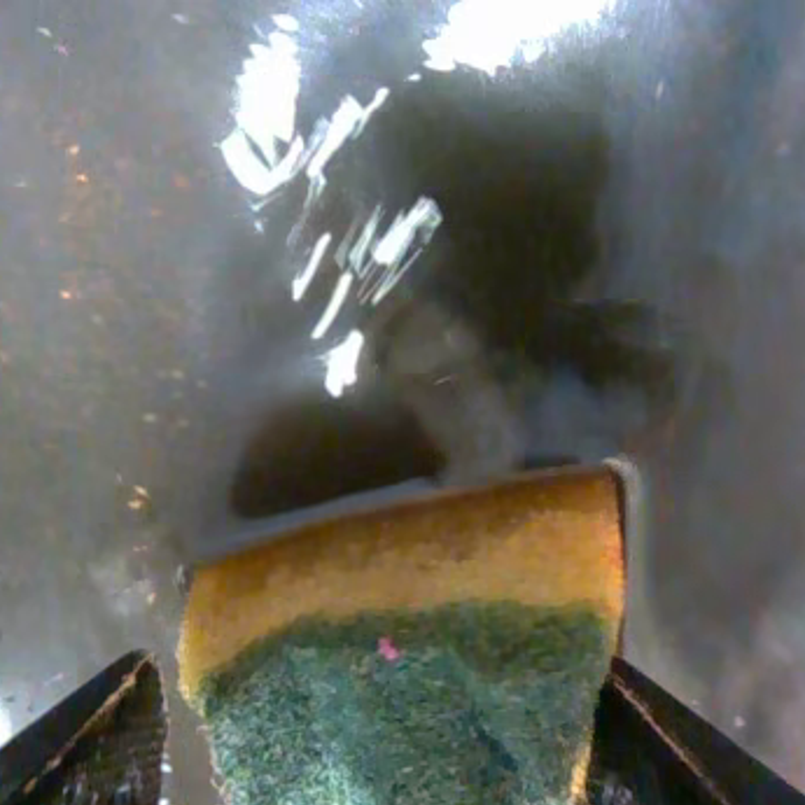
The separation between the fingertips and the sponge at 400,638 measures 2 cm.
